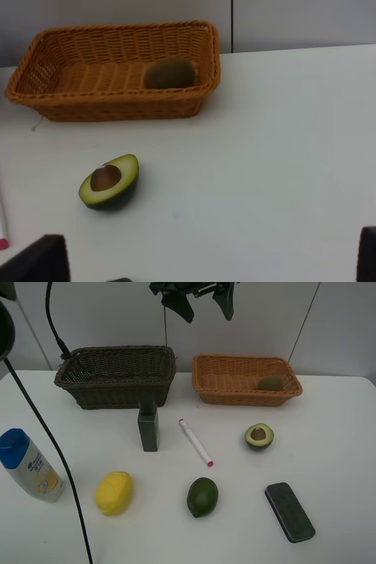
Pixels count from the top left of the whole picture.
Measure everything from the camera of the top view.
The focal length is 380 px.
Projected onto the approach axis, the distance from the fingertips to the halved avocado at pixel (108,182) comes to 29.4 centimetres.
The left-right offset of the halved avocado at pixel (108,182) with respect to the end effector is 10.1 centimetres to the left.
